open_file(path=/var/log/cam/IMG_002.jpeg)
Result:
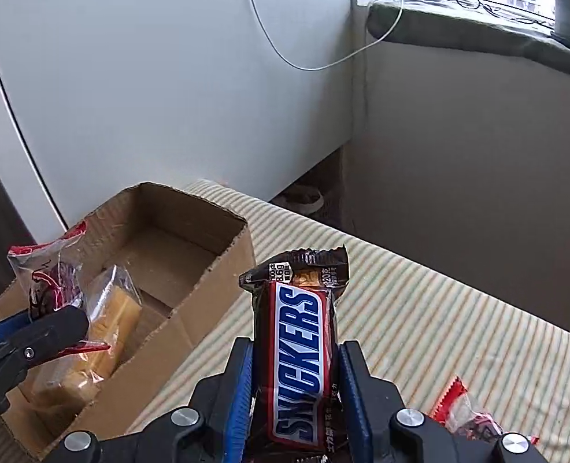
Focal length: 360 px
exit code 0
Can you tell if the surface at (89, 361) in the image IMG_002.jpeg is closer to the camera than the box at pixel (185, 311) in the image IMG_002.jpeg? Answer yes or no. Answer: Yes
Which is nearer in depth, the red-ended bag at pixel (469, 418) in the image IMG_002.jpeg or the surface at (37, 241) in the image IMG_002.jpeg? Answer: The red-ended bag at pixel (469, 418) in the image IMG_002.jpeg.
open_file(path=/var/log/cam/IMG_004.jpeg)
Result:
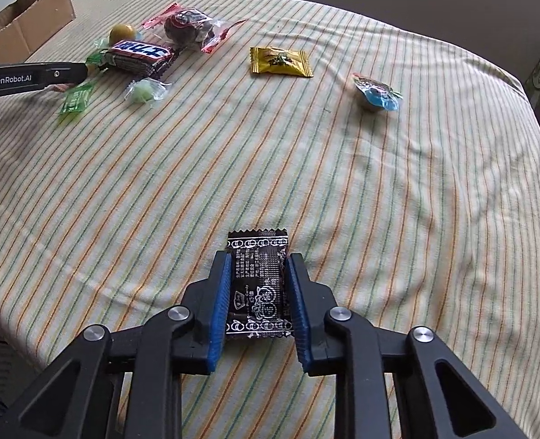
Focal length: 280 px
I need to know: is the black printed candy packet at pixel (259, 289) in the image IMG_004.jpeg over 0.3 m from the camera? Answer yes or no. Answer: No
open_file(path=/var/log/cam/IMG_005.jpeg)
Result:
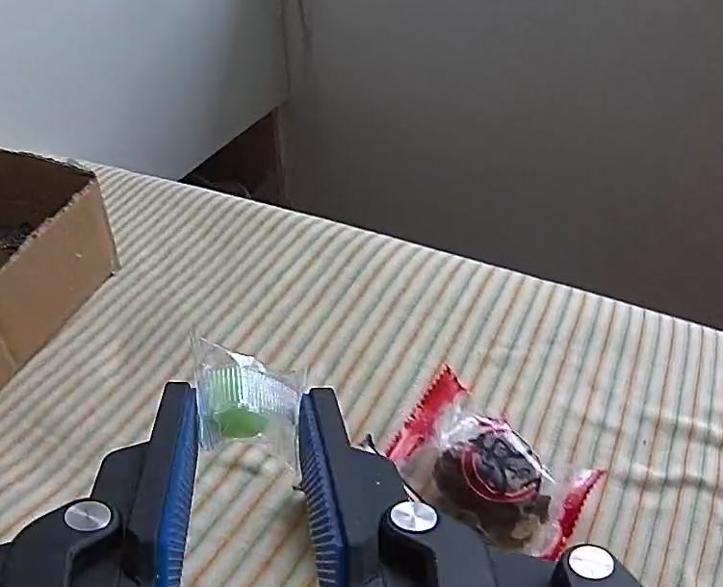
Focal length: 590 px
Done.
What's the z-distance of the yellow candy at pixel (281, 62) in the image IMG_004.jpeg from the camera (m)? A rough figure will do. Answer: The depth is 0.18 m.
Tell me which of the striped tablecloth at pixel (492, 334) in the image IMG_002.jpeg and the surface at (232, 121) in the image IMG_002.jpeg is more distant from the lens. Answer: The surface at (232, 121) in the image IMG_002.jpeg, it's more distant.
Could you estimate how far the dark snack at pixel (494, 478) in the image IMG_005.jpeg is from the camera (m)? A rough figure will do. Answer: It's roughly 0.21 m from the lens.
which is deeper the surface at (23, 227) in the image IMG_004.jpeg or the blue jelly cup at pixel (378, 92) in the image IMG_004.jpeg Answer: It's the blue jelly cup at pixel (378, 92) in the image IMG_004.jpeg.
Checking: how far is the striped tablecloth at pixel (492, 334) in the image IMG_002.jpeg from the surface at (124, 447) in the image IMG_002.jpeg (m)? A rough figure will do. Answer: I get 0.29 m.
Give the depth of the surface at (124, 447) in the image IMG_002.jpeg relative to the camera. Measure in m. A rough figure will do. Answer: I'd say 0.06 m.
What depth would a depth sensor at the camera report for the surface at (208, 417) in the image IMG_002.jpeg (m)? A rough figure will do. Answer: About 0.07 m.
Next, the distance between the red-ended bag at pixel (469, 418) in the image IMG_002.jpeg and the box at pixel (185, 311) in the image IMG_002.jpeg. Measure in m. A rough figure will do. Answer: 0.21 m
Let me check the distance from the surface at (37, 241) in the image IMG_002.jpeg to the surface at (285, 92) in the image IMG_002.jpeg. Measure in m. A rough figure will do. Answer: Somewhere around 0.44 m.
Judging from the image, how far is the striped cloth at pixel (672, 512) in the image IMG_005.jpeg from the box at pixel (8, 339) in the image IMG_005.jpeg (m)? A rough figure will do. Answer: Straight line: 0.32 m.
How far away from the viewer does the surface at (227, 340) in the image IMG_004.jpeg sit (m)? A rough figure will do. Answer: 0.11 m.
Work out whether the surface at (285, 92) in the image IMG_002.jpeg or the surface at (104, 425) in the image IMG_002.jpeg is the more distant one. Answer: Farther: the surface at (285, 92) in the image IMG_002.jpeg
